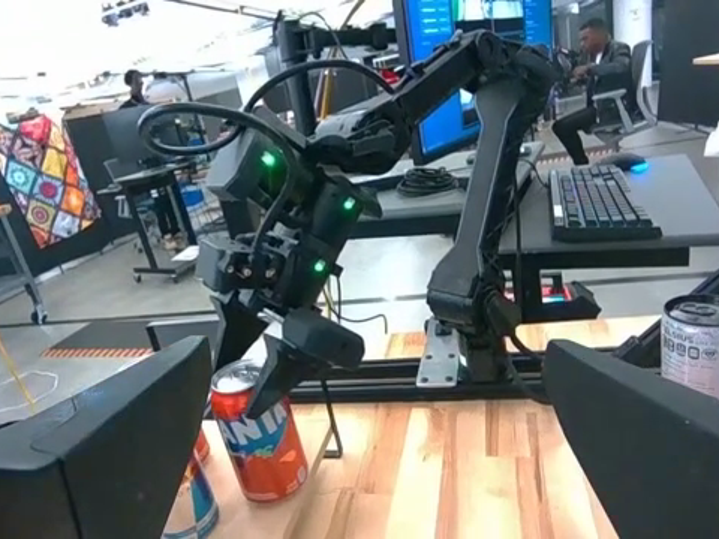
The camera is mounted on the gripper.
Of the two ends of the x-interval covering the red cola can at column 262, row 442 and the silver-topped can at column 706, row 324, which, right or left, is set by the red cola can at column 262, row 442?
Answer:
left
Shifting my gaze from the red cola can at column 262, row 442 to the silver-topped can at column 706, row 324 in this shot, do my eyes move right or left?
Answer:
right
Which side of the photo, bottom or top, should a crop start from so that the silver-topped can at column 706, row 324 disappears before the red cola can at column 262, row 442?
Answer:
top
